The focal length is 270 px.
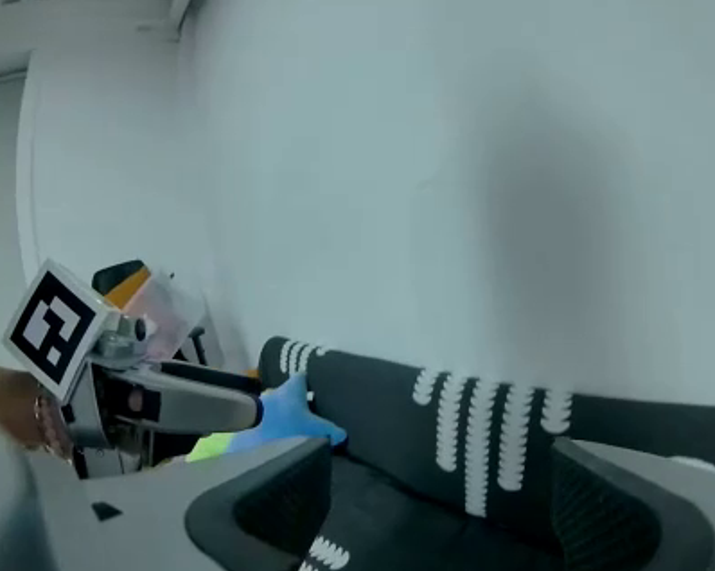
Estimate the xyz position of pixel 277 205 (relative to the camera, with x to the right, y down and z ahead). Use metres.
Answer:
(-0.254, -0.247, 0.861)

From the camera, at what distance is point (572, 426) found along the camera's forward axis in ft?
0.942

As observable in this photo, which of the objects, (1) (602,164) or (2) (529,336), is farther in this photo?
(2) (529,336)

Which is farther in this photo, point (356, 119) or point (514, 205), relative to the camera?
point (356, 119)

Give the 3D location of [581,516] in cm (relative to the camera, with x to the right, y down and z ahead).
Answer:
(5.5, 6.3, 4.1)

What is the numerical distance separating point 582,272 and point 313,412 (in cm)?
77.4

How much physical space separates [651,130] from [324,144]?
0.643 m

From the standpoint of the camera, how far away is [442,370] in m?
0.519

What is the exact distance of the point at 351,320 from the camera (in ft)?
2.332

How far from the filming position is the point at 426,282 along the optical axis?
20.06 inches

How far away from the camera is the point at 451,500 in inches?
17.14

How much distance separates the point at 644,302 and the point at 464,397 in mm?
340

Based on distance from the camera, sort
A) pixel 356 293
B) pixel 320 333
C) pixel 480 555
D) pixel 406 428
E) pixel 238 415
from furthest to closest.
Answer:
1. pixel 320 333
2. pixel 356 293
3. pixel 406 428
4. pixel 480 555
5. pixel 238 415

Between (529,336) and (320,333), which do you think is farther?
(320,333)

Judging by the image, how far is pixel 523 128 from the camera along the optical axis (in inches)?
12.43

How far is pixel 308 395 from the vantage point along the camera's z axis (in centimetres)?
79.0

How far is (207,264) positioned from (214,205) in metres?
0.424

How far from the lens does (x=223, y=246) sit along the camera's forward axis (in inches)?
52.33

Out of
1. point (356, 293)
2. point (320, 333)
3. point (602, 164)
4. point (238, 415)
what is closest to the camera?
point (238, 415)

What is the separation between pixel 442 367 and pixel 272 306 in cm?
73.4

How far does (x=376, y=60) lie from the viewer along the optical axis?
477mm

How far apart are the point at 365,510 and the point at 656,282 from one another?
0.700 meters

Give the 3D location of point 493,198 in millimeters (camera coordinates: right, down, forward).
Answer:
(204, -141, 377)
